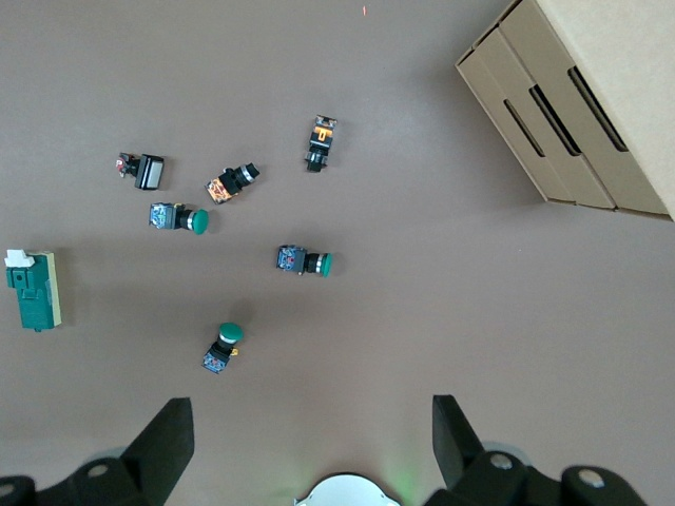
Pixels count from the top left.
Input: I'd like the distance from the camera to the load switch at pixel (32, 288).
Output: approximately 61.4 cm
Input: Which is farther from the spot the photo was taken from, the point at (164, 93) or the point at (261, 465)?
Output: the point at (261, 465)
Input: Please determine whether the point at (569, 118) is closer to the camera than the point at (128, 474). Yes or no?
Output: no
Input: From this vantage point, how far off is the point at (252, 222)?
Output: approximately 62.6 cm
Input: Give an estimate of the distance between the point at (261, 465) and the point at (569, 118).
Output: approximately 69.8 cm
